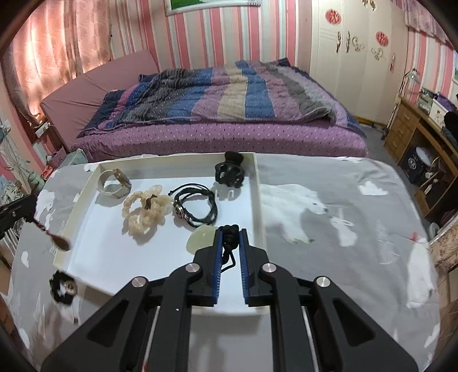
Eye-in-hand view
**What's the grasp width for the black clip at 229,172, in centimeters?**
Close to 4.7 cm.

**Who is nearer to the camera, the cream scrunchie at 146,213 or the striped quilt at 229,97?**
Looks like the cream scrunchie.

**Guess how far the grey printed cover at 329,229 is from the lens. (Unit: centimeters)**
Roughly 22.3 cm.

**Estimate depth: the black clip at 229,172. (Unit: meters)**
Looks like 0.267 m.

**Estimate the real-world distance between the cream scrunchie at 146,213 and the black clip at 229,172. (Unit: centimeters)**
My estimate is 14.2 cm.

